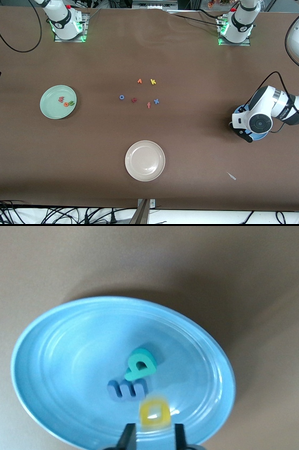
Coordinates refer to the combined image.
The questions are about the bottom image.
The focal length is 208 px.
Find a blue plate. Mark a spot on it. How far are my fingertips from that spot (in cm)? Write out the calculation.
Where the fingertips would meet: pixel (154, 435), depth ≈ 16.4 cm
Blue plate: pixel (59, 354), depth ≈ 18.3 cm
Ahead = object depth − fingertip depth = 18.3 − 16.4 = 1.9 cm
Right of the fingertips ≈ -8.6 cm
Down from the fingertips ≈ -6.4 cm
Distance = √(ahead² + right² + down²) = √(1.9² + (-8.6)² + (-6.4)²) = 10.9 cm
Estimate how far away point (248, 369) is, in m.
0.199
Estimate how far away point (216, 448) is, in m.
0.271
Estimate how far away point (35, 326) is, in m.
0.148
